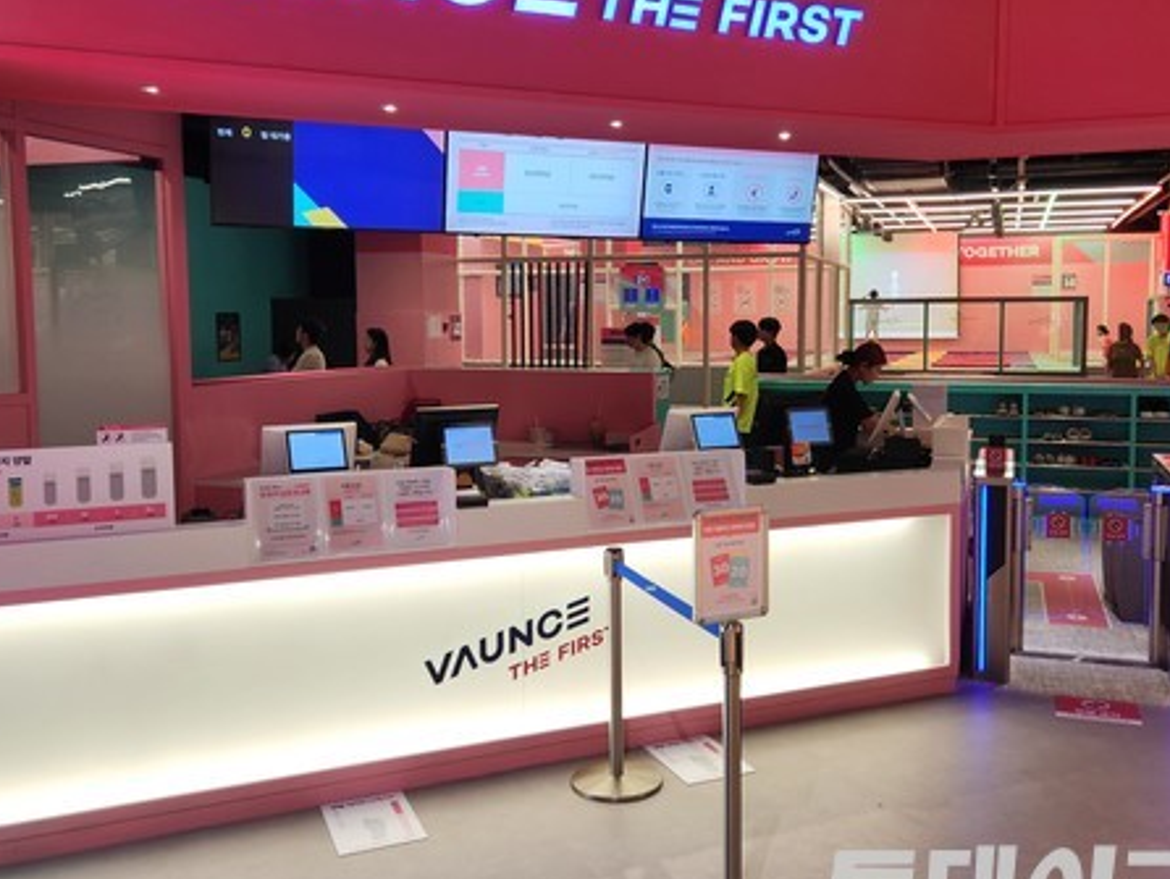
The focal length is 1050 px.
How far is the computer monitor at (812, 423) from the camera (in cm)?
500.0
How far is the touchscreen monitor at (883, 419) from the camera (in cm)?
520.0
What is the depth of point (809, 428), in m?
4.980
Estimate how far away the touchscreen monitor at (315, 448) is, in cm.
420.0
